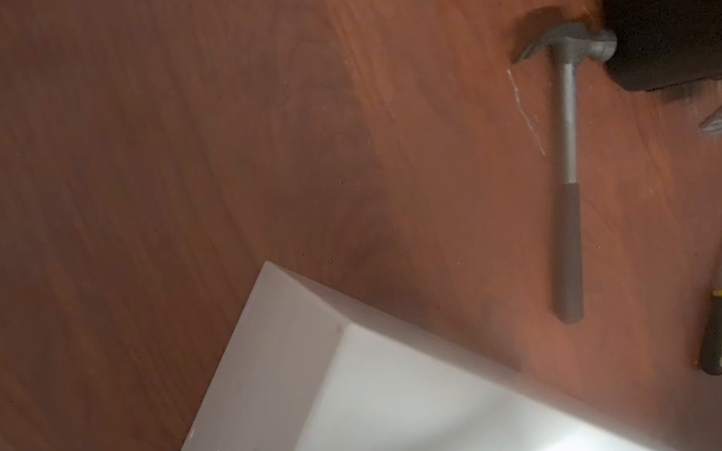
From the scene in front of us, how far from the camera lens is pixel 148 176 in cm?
21.3

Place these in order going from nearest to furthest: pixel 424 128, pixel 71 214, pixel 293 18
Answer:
1. pixel 71 214
2. pixel 293 18
3. pixel 424 128

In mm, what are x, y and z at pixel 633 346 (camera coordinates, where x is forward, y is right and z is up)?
(300, 196, -82)

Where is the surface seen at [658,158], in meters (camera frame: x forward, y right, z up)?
(0.299, 0.211, 0.045)

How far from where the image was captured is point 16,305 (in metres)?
0.201

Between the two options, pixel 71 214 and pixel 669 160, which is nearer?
pixel 71 214

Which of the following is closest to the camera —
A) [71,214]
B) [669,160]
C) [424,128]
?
[71,214]

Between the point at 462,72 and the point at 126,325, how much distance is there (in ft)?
0.670

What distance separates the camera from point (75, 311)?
20.6cm

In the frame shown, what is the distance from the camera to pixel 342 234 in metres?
0.238

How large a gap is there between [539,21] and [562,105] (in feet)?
0.161

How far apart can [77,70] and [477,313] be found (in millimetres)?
220

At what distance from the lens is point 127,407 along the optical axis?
0.212 metres

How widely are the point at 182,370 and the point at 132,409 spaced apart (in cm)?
2.4

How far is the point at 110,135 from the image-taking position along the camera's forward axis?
0.209m

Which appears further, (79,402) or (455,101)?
(455,101)

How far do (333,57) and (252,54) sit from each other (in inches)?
1.51

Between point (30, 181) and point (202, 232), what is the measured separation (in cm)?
6.4

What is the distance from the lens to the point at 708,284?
1.049ft

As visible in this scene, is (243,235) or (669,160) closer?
(243,235)

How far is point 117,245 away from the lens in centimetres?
21.0

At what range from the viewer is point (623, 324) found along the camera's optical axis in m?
0.297

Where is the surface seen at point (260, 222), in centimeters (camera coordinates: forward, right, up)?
(22.6, -4.6, 0.1)
